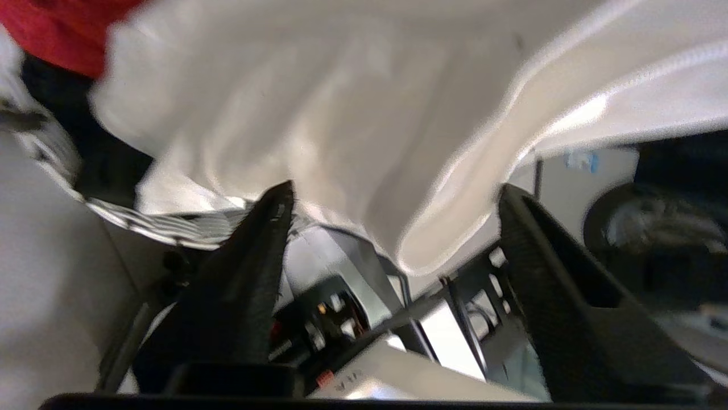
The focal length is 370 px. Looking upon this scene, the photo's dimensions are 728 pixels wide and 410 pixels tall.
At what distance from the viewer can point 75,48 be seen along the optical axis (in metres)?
0.270

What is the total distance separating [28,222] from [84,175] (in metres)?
0.359

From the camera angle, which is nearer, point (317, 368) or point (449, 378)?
point (449, 378)

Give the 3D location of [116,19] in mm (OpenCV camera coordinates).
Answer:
(-178, -137, 266)

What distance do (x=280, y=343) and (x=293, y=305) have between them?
70 mm

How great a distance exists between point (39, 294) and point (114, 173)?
0.426 meters

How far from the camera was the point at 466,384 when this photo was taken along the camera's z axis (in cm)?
30.4

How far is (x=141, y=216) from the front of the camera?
0.343 meters

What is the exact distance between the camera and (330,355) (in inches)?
18.79

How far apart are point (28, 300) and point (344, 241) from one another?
48.8 cm

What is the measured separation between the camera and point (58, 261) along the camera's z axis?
1.875ft

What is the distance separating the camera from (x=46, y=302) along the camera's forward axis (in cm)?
57.6

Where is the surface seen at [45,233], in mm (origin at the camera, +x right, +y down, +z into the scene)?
(-476, 37, 552)

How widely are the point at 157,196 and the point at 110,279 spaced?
1.373ft

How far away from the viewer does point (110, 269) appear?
0.623m

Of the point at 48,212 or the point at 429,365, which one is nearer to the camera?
the point at 429,365

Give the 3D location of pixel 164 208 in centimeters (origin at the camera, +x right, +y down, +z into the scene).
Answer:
(-18.2, -0.1, 33.8)

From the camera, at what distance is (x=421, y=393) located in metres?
0.321

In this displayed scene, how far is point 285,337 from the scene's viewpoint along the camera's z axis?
561 millimetres

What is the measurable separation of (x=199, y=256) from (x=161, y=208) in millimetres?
168
